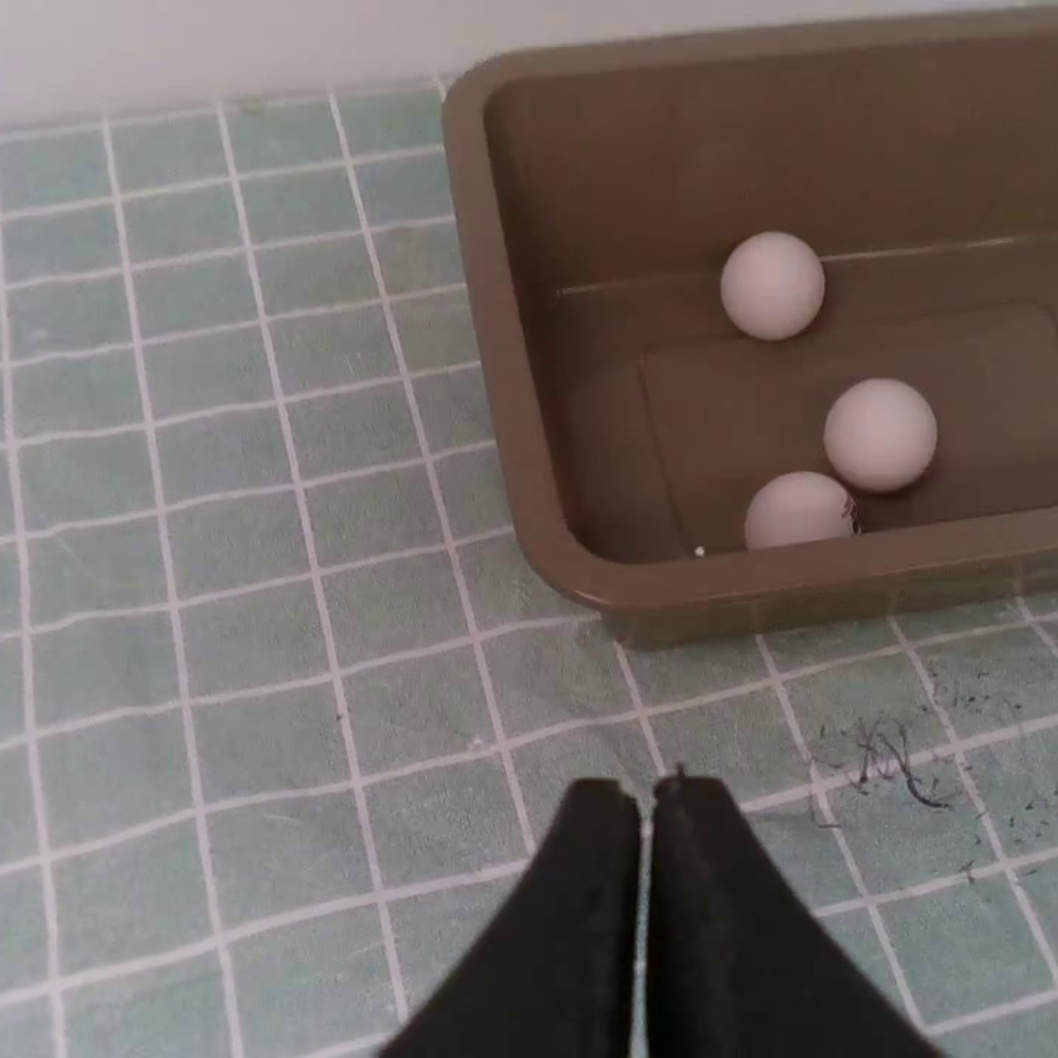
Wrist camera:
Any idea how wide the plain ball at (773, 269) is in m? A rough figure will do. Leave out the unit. 0.04
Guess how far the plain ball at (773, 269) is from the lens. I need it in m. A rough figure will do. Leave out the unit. 0.50
